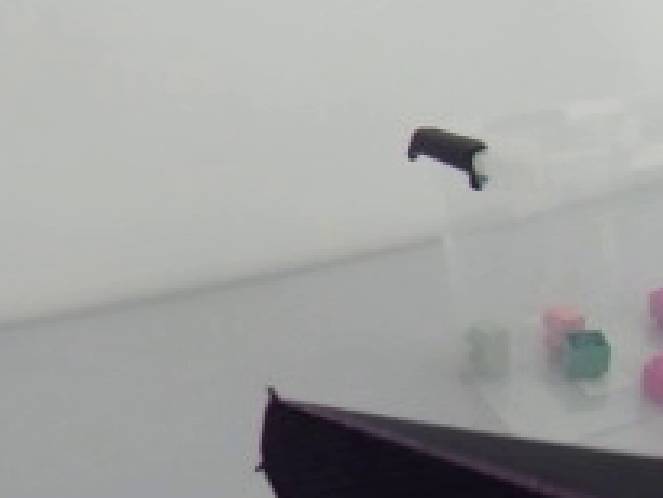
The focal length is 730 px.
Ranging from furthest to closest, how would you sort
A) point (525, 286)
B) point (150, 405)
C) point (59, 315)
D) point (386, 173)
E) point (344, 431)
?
1. point (386, 173)
2. point (59, 315)
3. point (150, 405)
4. point (525, 286)
5. point (344, 431)

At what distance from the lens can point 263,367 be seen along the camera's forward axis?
0.592 m

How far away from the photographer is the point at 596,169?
0.364 m

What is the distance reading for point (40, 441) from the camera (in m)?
0.490

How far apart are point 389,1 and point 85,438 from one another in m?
0.575

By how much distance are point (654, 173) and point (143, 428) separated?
378 millimetres

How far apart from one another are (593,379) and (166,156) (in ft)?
1.644

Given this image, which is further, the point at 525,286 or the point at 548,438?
the point at 548,438

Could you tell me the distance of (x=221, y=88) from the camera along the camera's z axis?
76.2 centimetres

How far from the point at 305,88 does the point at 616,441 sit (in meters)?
0.510

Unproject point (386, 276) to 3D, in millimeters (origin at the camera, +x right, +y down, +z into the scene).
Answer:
(59, 28, 778)

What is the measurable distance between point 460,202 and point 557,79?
54.7 centimetres

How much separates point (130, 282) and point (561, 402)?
494mm

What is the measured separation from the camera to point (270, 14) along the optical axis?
764 mm

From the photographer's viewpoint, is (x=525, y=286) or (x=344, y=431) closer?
(x=344, y=431)

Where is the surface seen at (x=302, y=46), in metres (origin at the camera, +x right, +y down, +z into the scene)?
(-0.024, -0.217, 0.784)

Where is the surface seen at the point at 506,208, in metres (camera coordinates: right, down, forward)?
(0.097, -0.020, 0.394)

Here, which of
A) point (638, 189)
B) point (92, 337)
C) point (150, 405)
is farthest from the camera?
point (92, 337)

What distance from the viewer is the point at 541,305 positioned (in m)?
0.410

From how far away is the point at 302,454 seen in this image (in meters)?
0.101

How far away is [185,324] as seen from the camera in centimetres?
70.0

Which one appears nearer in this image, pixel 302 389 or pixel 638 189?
pixel 638 189

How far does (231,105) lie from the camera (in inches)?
30.29
